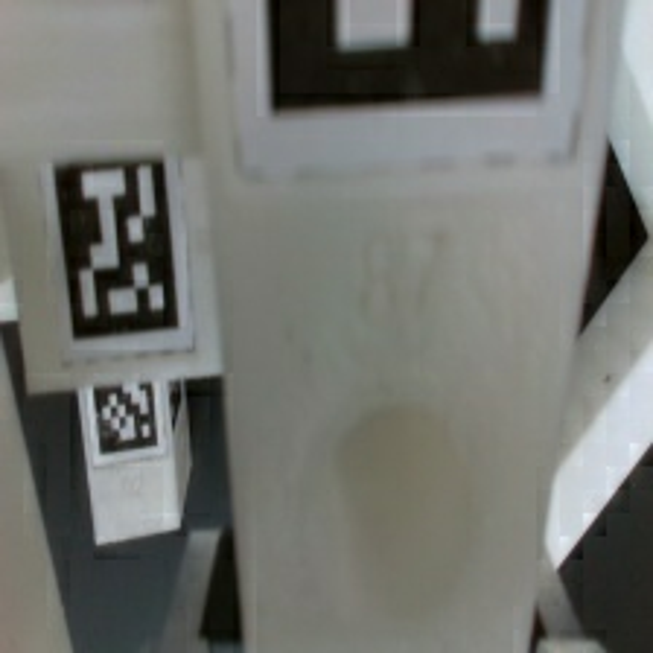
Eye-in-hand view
estimated depth of the point at [21, 281]: 8.1 centimeters.
true distance the point at [39, 205] to the point at [129, 604]: 16.1 centimeters.
distance camera to the point at [30, 275]: 8.1 centimeters.
distance camera to the point at [129, 604]: 21.1 centimeters.
camera range to the point at [39, 205]: 8.0 centimeters.
nearest to cam (the point at [123, 170]|the point at [636, 412]): The point at [123, 170].
